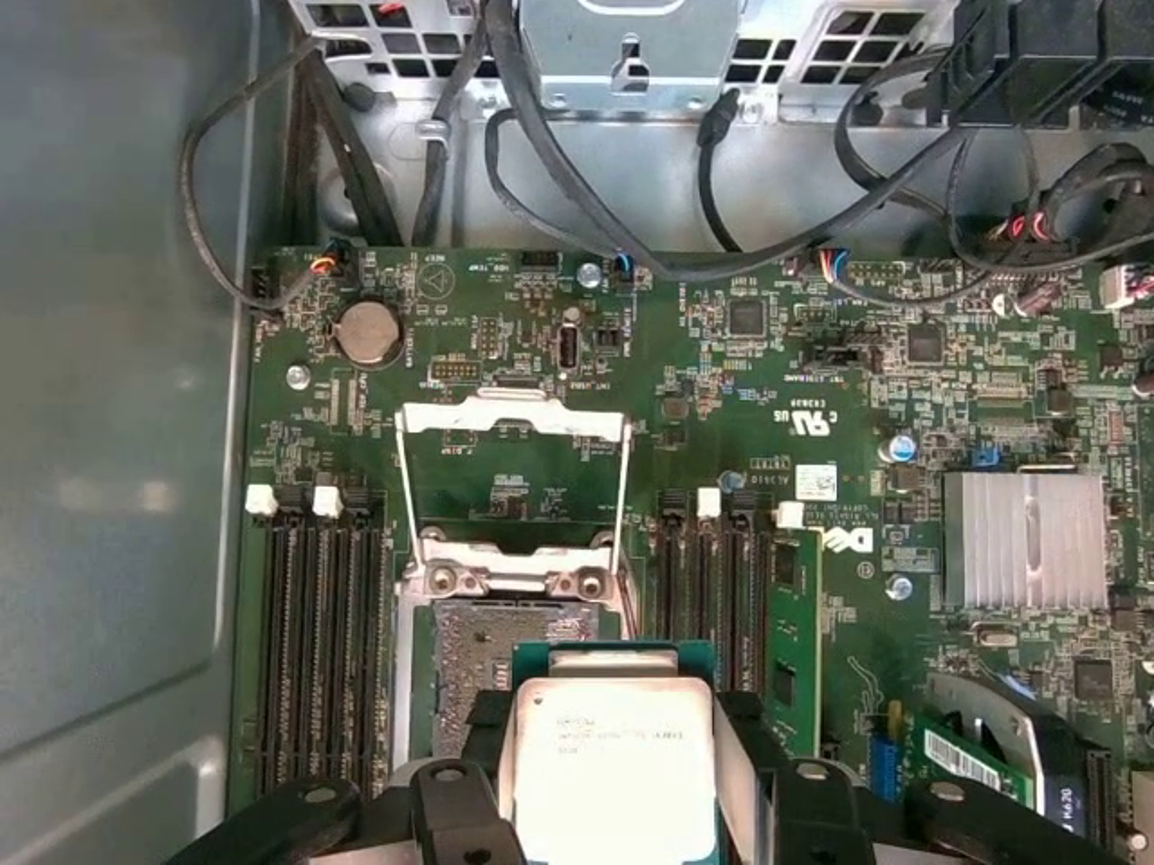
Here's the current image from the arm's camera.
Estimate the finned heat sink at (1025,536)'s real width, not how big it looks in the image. 1.8 in.
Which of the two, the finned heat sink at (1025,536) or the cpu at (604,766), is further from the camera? The finned heat sink.
